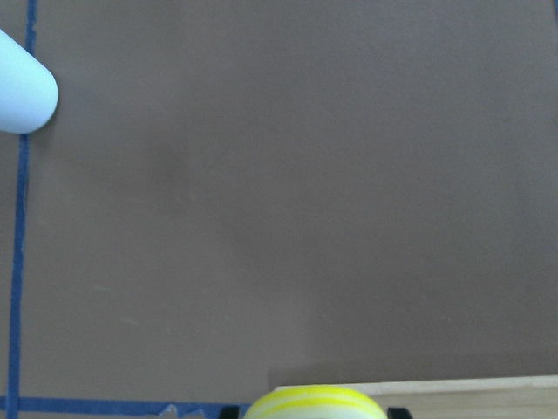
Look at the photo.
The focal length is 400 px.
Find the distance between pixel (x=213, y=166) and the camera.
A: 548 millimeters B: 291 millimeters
B
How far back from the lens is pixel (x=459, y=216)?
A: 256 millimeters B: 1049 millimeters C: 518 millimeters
A
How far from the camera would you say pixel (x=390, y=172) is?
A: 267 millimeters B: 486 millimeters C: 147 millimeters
A
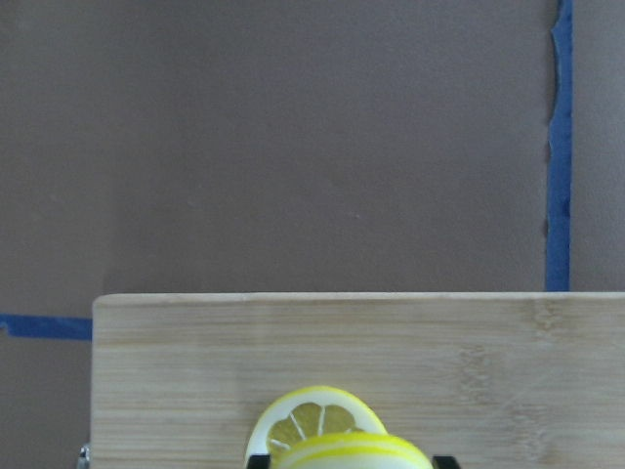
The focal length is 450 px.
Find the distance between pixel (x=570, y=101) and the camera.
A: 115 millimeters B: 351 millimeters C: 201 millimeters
C
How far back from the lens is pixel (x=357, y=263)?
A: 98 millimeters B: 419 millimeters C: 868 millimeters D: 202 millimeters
D
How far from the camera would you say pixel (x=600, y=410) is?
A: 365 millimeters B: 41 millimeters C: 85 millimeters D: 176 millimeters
D
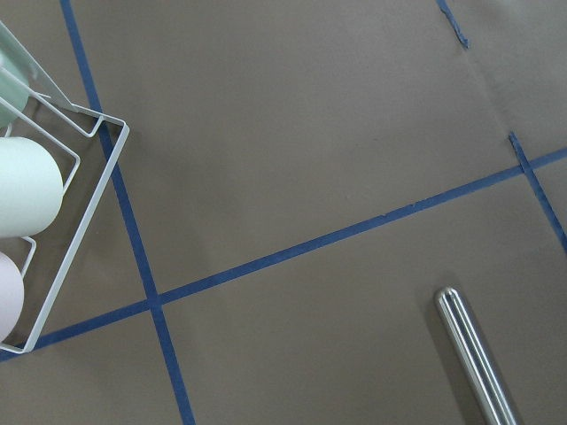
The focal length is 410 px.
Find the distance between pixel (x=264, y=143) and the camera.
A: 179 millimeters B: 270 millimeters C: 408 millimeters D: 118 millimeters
C
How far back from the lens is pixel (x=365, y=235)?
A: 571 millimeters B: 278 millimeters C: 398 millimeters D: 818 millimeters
C
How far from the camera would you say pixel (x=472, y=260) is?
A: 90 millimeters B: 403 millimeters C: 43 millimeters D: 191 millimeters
B
